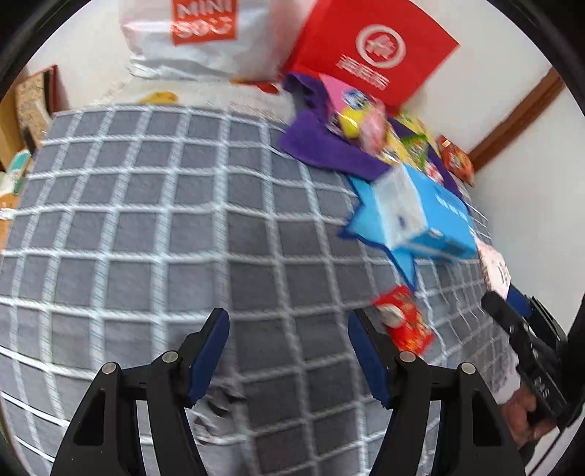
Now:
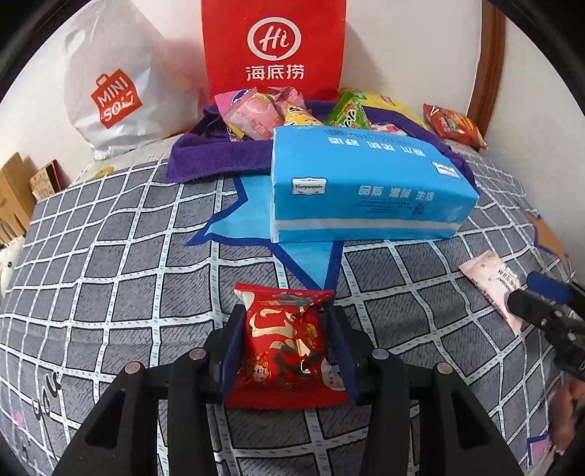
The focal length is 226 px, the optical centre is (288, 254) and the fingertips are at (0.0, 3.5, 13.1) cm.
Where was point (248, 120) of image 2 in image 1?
[370, 133]
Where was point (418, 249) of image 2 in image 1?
[442, 269]
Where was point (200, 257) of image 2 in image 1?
[354, 252]
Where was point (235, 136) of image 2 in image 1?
[340, 131]
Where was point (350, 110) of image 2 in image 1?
[417, 146]
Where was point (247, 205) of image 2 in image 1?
[367, 211]
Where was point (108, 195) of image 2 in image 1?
[202, 138]
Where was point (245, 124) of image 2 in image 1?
[367, 135]
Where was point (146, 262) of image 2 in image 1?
[306, 247]
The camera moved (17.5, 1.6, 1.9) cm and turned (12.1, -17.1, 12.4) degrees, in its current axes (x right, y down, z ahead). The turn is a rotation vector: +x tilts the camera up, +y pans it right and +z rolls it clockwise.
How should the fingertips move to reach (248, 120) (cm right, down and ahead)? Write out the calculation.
Same point in image 1: (370, 133)
Lens distortion: too large to triangulate
Estimated depth ≈ 19.8 cm
Right of the camera ≈ -4.1 cm
Down from the camera ≈ -13.6 cm
From the fingertips = (right, down, depth) - fingertips = (-4.1, -13.6, 19.8) - (0.0, 3.5, 13.1) = (-4.1, -17.1, 6.7) cm
Would closing now pinch that exact spot? no
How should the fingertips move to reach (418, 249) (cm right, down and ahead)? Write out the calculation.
Same point in image 1: (442, 269)
Lens distortion: too large to triangulate
Estimated depth ≈ 15.6 cm
Right of the camera ≈ 10.2 cm
Down from the camera ≈ -0.4 cm
From the fingertips = (right, down, depth) - fingertips = (10.2, -0.4, 15.6) - (0.0, 3.5, 13.1) = (10.2, -3.9, 2.5) cm
Would closing now pinch that exact spot? no
